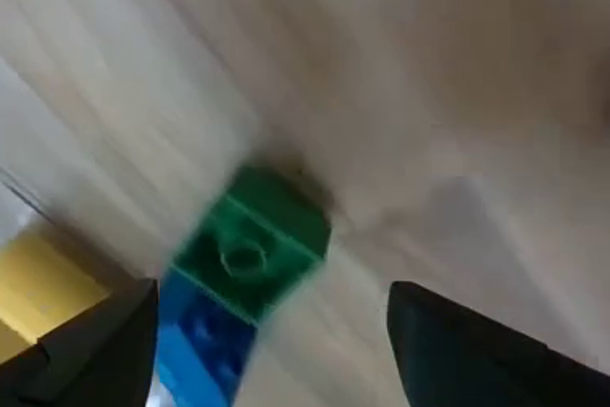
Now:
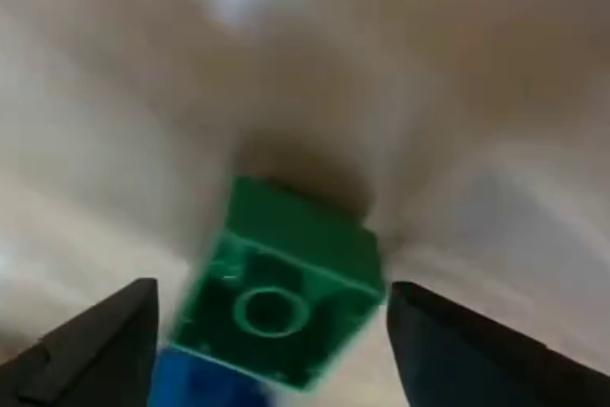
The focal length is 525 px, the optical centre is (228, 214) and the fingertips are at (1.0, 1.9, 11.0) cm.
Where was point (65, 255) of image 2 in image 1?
[125, 174]
